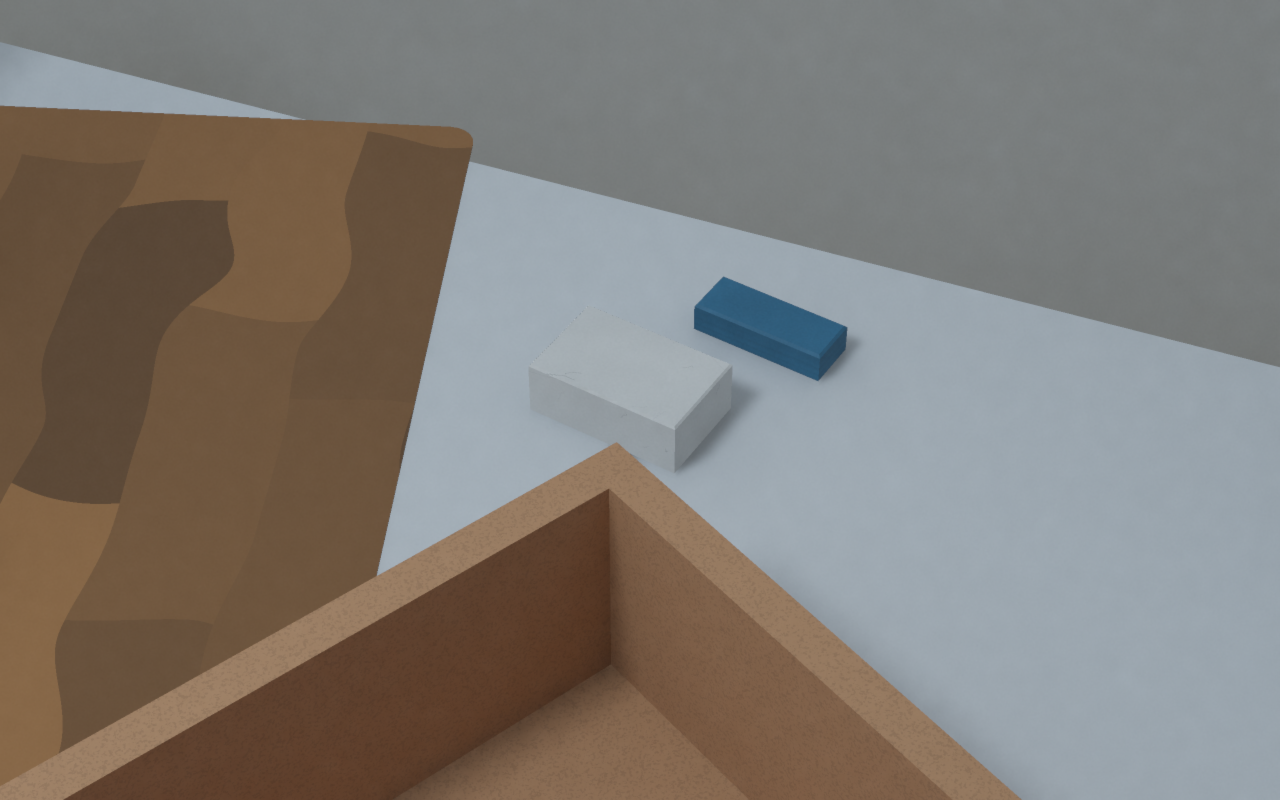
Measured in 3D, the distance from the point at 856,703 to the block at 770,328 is 21.6cm.
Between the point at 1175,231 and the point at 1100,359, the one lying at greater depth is the point at 1175,231.
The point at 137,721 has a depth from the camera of 49.8cm.
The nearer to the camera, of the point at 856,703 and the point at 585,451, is the point at 856,703.
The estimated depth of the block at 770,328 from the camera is 69.6cm.
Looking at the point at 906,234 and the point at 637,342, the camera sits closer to the point at 637,342.
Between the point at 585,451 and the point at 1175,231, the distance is 39.7cm.
